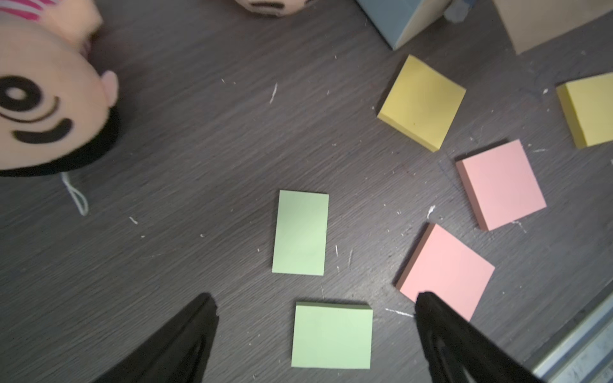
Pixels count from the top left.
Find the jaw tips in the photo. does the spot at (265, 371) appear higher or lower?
Lower.

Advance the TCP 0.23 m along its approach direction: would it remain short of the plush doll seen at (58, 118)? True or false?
False.

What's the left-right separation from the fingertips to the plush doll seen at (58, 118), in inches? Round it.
Left 7 in.

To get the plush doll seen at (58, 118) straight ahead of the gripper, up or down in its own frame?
Up.

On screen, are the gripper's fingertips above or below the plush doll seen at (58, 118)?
Below.

